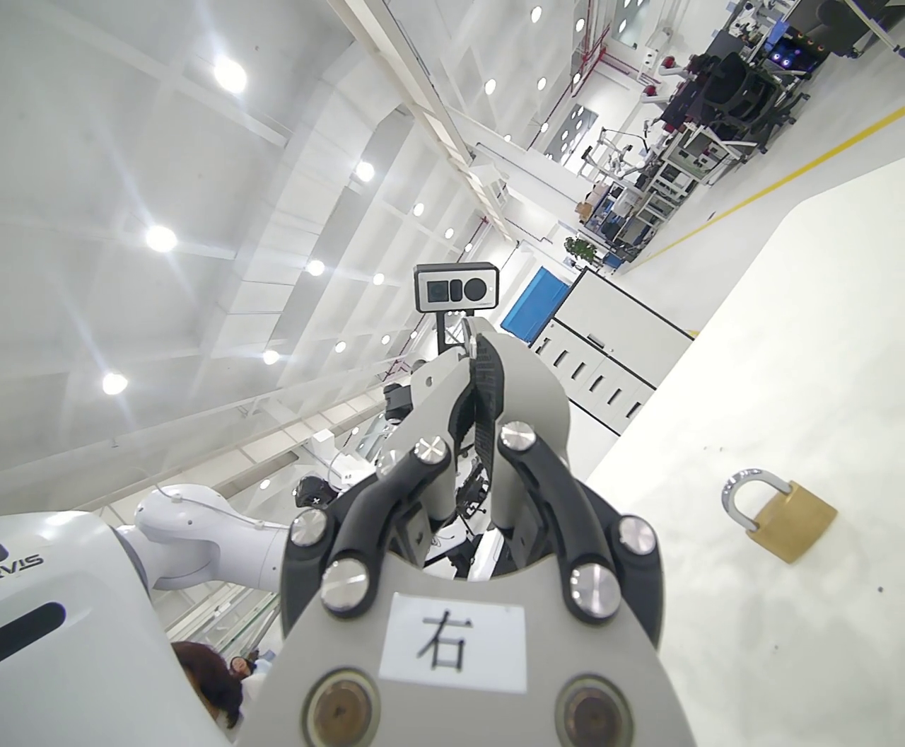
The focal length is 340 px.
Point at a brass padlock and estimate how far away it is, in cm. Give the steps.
Position in the image: (793, 520)
Edge pixels: (728, 480), (817, 540)
Span in pixels = √((817 - 728)² + (540 - 480)²) = 107 px
True span ≈ 6.5 cm
Distance = focal length · true span / span in pixels = 340 · 6.5 / 107 = 20.7 cm
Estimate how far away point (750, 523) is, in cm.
20.3
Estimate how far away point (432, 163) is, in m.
4.515
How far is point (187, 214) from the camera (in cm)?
244.6
